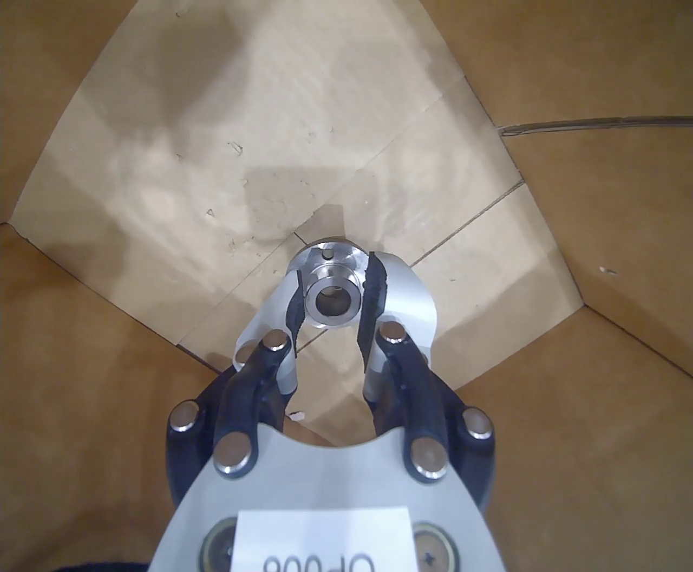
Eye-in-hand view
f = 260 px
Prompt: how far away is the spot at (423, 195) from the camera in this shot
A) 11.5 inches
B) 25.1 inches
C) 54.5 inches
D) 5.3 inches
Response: D

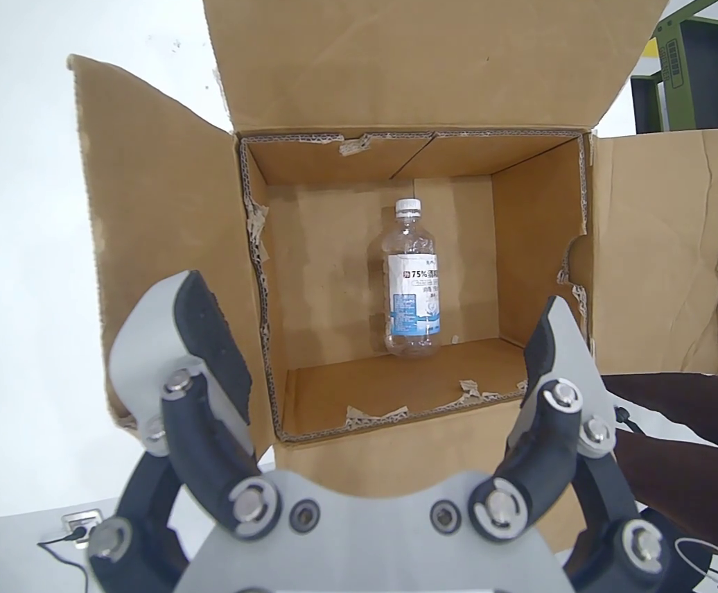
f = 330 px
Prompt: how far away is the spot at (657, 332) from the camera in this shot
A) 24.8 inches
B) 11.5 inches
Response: B

